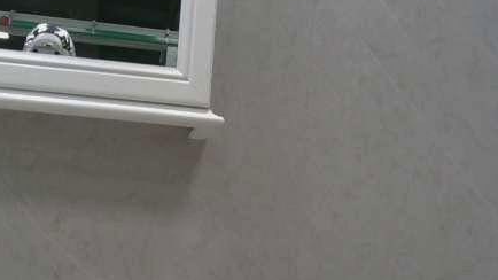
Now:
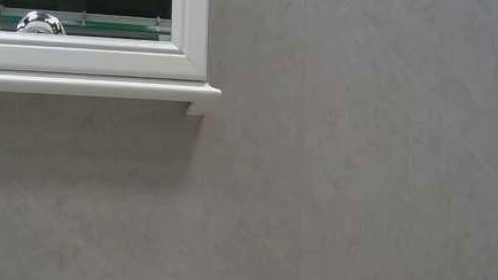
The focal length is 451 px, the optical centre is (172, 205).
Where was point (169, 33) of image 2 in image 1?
[176, 55]
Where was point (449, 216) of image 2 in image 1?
[447, 250]
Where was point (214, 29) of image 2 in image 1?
[220, 54]
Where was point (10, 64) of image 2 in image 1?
[16, 83]
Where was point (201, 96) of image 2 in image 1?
[203, 123]
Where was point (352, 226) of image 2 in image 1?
[350, 257]
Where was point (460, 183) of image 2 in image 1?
[459, 217]
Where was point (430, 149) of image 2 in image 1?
[431, 183]
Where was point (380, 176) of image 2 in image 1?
[379, 207]
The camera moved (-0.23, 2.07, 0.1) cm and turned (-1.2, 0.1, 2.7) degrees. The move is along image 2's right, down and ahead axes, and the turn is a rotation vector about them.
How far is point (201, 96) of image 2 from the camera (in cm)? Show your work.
Match in image 1: (203, 123)
Lens distortion: small
Corrected for the turn = (203, 123) rotated by (1.2, -0.1, -2.7) degrees = (198, 112)
Parallax in y = 112 - 96 = 16 px
Pixels from centre = 112 - 205 = -93 px
Depth = (focal length · move down - pixels from centre · move ahead) / parallax = (451 · 2.07 - (-93) · 0.1) / 16 = (933.57 - (-9.3)) / 16 = 942.87 / 16 = 58.9 cm
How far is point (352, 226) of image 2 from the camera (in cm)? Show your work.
Match in image 1: (350, 257)
Lens distortion: small
Corrected for the turn = (350, 257) rotated by (1.2, -0.1, -2.7) degrees = (351, 239)
Parallax in y = 239 - 226 = 13 px
Pixels from centre = 239 - 205 = 34 px
Depth = (focal length · move down - pixels from centre · move ahead) / parallax = (451 · 2.07 - 34 · 0.1) / 13 = (933.57 - 3.4) / 13 = 930.17 / 13 = 71.6 cm
